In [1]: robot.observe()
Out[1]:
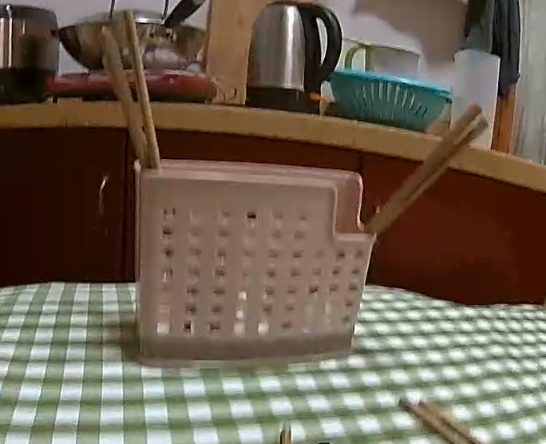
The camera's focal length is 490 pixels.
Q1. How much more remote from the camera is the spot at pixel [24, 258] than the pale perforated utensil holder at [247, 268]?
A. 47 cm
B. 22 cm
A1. A. 47 cm

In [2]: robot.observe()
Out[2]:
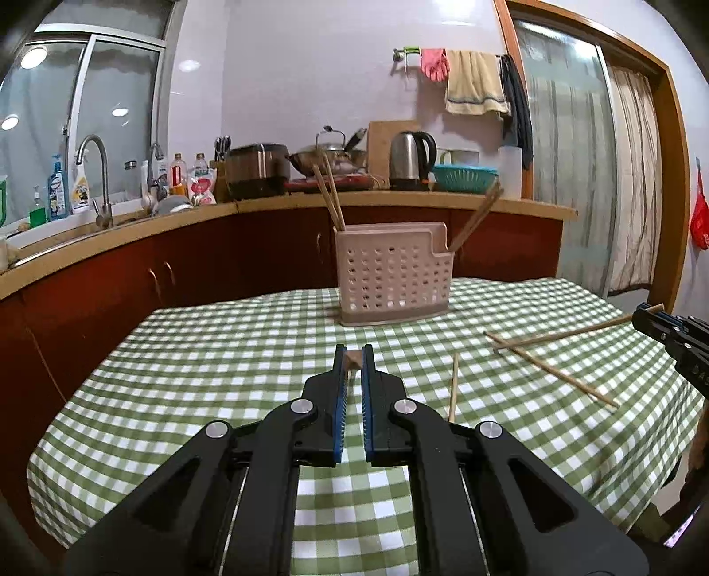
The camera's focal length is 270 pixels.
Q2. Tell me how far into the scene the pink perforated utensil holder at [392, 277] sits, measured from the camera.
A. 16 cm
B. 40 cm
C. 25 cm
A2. B. 40 cm

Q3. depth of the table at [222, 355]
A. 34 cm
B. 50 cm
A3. A. 34 cm

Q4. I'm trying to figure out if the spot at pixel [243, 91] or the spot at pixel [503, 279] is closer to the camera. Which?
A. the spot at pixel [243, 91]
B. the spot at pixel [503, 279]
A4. B. the spot at pixel [503, 279]

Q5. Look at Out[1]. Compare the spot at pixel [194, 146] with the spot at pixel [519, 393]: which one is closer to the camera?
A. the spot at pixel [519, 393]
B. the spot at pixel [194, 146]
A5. A. the spot at pixel [519, 393]

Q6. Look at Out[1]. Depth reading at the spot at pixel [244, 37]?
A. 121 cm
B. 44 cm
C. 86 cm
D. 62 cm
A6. A. 121 cm

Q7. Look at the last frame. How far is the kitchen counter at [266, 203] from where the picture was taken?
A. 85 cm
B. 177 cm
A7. A. 85 cm

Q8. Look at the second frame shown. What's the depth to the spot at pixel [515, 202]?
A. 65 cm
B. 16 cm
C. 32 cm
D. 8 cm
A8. A. 65 cm

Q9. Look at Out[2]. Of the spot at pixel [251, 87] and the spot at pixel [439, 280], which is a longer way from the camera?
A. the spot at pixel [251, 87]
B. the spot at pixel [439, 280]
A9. A. the spot at pixel [251, 87]

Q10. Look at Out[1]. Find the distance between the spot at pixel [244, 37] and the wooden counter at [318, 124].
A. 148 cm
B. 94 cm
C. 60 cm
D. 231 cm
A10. C. 60 cm

